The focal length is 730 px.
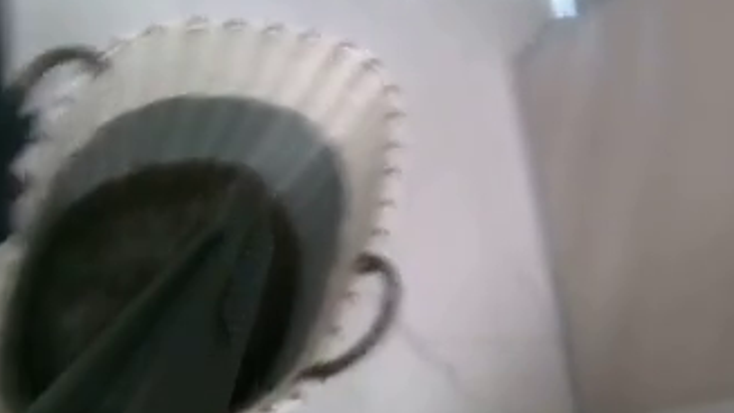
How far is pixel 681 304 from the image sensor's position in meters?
1.098

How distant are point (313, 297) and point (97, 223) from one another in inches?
12.12

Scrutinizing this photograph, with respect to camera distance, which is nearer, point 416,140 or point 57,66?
point 57,66

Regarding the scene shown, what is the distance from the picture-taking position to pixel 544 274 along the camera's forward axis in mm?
1319

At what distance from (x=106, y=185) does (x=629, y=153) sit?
830 mm

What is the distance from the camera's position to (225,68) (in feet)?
2.677

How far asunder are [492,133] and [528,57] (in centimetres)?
23.7

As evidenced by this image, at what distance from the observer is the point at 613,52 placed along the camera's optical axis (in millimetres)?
1290

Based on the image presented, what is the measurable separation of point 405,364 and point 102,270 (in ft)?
1.535

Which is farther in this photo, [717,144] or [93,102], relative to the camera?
[717,144]

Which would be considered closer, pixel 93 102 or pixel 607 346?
pixel 93 102

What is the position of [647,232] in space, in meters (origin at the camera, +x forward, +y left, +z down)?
(1.176, -0.476, 0.044)

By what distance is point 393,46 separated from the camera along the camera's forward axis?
4.402 ft

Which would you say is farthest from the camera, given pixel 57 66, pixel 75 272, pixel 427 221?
pixel 427 221

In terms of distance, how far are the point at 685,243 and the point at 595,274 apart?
20.3cm

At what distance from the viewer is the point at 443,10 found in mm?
1402

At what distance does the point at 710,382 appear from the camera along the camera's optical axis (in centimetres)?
103.0

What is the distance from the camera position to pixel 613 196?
4.113 ft

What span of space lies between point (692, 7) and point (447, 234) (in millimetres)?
563

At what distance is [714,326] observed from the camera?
103.7cm

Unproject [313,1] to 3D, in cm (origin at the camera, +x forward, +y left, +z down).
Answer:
(132.2, 8.9, -35.9)

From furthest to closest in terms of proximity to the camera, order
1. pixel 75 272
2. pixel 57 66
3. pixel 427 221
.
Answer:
1. pixel 427 221
2. pixel 75 272
3. pixel 57 66

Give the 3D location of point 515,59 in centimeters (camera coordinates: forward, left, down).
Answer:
(145.2, -30.1, -29.6)
